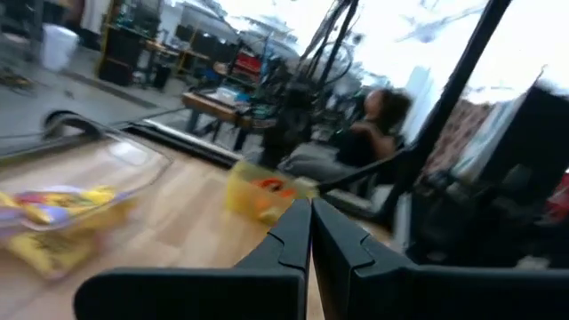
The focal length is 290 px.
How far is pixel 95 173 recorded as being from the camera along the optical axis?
492 millimetres

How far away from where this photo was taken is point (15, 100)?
9.567 ft

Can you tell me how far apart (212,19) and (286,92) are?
5.012 metres

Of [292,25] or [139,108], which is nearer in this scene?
[139,108]

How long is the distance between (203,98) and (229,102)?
196 millimetres

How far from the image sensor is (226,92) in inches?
88.78

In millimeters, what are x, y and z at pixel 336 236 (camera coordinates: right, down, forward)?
(13, 19, 74)

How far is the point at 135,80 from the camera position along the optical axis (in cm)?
510.3

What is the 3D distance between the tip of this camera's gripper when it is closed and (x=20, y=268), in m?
0.330

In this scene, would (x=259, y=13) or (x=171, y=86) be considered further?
(x=171, y=86)

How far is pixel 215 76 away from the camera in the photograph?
16.739ft

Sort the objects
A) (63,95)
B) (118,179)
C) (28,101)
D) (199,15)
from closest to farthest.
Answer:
1. (118,179)
2. (28,101)
3. (63,95)
4. (199,15)

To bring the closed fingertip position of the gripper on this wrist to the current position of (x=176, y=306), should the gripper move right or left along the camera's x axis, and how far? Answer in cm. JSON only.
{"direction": "left", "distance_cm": 2.4}

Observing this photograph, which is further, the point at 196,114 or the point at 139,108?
the point at 139,108

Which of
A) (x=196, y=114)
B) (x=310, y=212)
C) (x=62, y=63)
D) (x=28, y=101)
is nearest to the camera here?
(x=310, y=212)

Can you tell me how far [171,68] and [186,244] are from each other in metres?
5.365

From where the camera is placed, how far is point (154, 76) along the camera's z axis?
5114 millimetres

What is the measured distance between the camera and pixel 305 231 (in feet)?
0.250

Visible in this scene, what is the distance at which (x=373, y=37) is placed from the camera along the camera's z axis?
4451 mm

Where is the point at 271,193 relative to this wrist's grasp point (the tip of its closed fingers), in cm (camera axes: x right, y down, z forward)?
(-3.8, 4.0, 44.4)

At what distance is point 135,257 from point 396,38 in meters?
4.931

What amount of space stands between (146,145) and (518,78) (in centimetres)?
404.5

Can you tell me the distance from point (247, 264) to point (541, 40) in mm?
4311

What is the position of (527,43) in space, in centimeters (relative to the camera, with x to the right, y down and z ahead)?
(265.6, -131.4, 313.5)

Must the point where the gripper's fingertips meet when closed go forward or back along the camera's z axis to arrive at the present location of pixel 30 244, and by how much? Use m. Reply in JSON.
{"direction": "forward", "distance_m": 0.177}

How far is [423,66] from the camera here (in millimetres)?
4416

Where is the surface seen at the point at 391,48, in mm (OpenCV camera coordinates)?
(1642, -1778, 4464)
